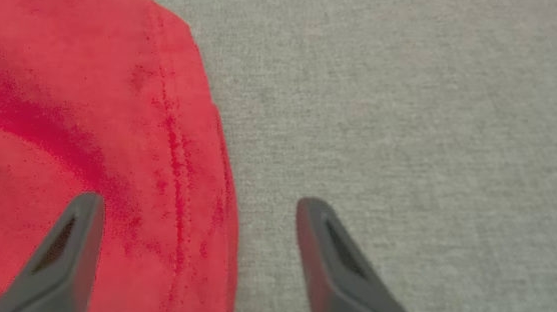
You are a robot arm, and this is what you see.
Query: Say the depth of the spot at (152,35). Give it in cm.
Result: Measured from the camera, the spot at (152,35) is 18.6 cm away.
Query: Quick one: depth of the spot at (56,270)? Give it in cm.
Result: The spot at (56,270) is at a depth of 7.8 cm.
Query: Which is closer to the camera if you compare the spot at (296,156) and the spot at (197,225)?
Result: Between the spot at (296,156) and the spot at (197,225), the one that comes first in depth is the spot at (197,225).
